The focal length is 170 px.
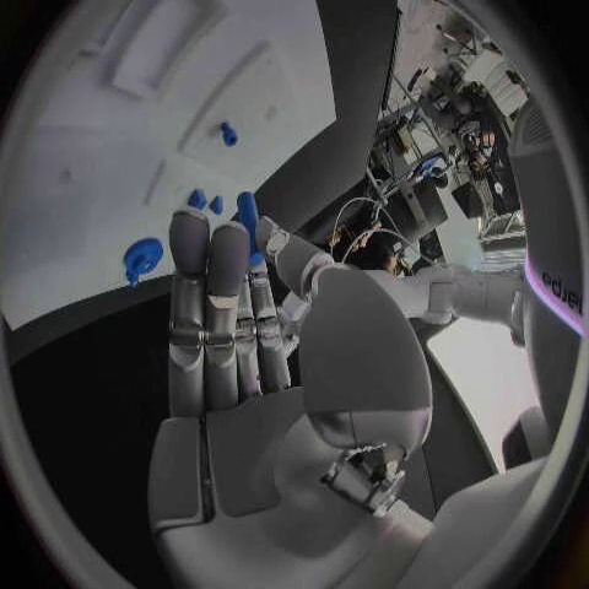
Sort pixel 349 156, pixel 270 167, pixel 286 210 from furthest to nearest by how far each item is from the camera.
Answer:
pixel 286 210
pixel 349 156
pixel 270 167

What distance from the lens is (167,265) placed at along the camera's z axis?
271 mm

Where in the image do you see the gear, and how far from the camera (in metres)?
(142, 259), 0.182 metres

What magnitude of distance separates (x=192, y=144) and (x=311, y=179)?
0.304 m

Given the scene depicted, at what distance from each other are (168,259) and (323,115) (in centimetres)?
32.8

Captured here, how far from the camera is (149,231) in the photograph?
170 mm

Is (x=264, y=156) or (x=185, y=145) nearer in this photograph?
(x=185, y=145)

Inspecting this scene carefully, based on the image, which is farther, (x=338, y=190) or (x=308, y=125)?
(x=338, y=190)

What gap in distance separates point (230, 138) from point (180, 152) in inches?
2.10

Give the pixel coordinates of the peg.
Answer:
[249, 227]

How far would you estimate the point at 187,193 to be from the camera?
0.559 feet

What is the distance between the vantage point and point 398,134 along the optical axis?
885 mm

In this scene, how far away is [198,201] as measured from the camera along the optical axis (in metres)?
0.171

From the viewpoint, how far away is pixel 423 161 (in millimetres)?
821

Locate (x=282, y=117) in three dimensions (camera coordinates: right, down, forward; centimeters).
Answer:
(-1.0, -17.1, 15.8)

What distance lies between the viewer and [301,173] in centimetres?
31.9

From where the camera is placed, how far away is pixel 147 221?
0.156 meters

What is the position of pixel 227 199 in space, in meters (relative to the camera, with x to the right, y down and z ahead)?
(-0.103, -0.121, 0.240)

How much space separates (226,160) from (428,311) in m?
0.496
